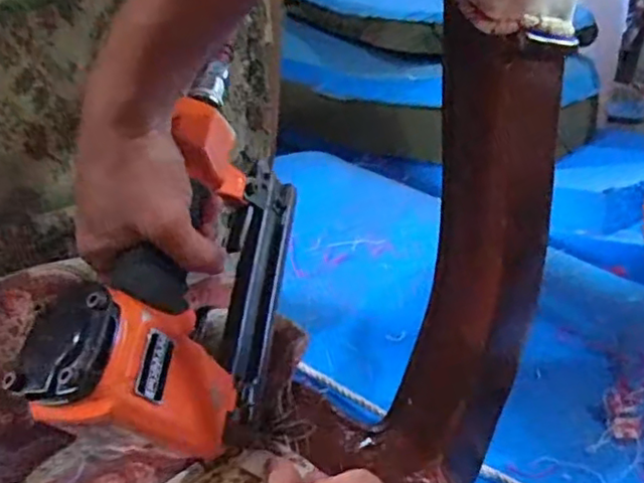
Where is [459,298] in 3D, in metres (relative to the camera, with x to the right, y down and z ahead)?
(0.080, 0.033, 0.372)

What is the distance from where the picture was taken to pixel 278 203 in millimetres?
465

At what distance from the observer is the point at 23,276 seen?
0.398m

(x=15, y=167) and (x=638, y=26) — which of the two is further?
(x=638, y=26)

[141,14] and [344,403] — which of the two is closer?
[141,14]

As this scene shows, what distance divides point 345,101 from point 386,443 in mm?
601

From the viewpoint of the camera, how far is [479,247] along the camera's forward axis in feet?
1.205

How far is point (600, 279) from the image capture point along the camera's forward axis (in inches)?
26.55

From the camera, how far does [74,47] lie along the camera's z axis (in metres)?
0.411

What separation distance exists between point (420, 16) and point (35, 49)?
57.0 centimetres

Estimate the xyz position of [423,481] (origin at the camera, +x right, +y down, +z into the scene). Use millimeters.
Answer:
(57, 136, 361)

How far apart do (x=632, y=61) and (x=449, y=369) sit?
204.2cm

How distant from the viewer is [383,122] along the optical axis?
0.885 metres

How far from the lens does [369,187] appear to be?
79.5 cm

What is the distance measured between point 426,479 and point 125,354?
0.186 meters

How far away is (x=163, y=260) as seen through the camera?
33.7 centimetres

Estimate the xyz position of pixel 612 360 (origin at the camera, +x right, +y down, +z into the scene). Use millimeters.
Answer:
(283, 116, 623)

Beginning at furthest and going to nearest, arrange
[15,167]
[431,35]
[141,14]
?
1. [431,35]
2. [15,167]
3. [141,14]

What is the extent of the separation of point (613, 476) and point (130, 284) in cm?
43.6

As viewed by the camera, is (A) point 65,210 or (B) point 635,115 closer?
(A) point 65,210

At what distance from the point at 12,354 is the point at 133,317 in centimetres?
15.0

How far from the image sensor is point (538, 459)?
545 mm

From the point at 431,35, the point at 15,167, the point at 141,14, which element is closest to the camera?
the point at 141,14
